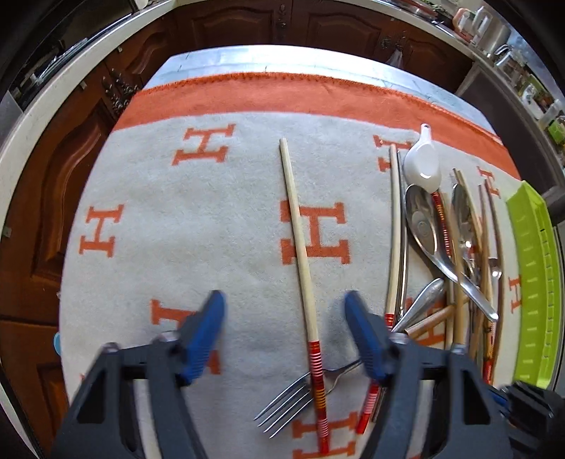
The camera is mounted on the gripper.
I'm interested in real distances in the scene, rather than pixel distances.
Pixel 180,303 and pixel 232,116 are 6.4 inches apart.
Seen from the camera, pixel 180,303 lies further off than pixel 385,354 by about 2.2 inches.
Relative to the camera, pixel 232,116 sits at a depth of 6.9 inches.
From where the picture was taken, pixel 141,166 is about 6.1 inches away.
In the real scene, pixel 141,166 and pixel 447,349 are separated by 11.7 inches, point to point.
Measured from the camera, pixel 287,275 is 5.3 inches away.
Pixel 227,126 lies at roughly 6.7 inches from the camera.
